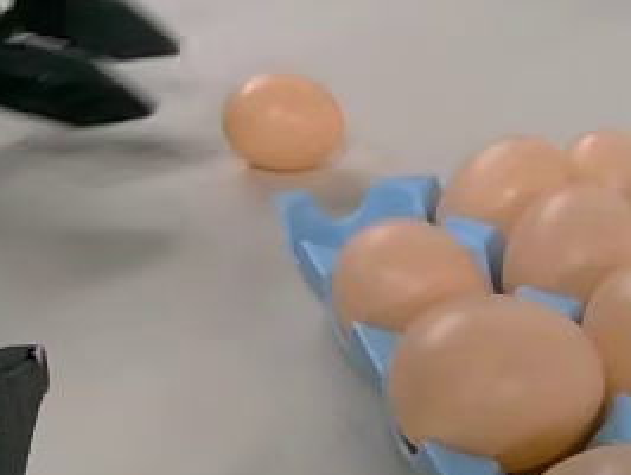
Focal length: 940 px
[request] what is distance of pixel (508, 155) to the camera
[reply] around 29.3 centimeters
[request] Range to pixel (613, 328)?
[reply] around 22.1 centimeters
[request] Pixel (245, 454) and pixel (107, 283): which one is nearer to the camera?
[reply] pixel (245, 454)
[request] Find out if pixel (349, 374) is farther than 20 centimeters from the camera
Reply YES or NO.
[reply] YES
